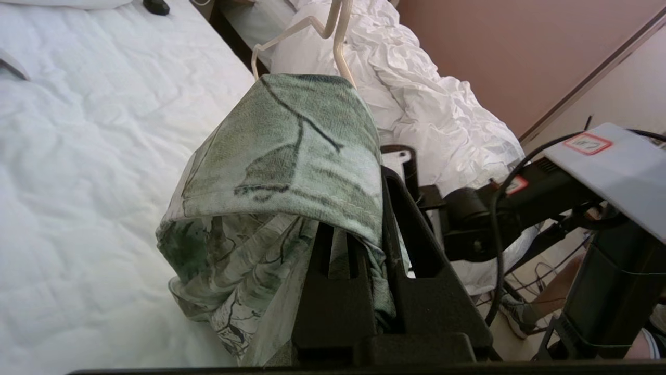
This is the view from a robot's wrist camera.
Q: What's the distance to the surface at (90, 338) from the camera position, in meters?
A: 0.375 m or so.
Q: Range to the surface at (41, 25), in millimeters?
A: 621 mm.
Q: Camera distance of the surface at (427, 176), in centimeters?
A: It's roughly 114.7 cm from the lens.
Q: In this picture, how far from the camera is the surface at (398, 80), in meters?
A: That's 1.230 m.
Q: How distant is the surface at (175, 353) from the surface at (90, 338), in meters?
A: Estimated: 0.092 m.
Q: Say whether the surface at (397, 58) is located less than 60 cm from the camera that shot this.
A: no
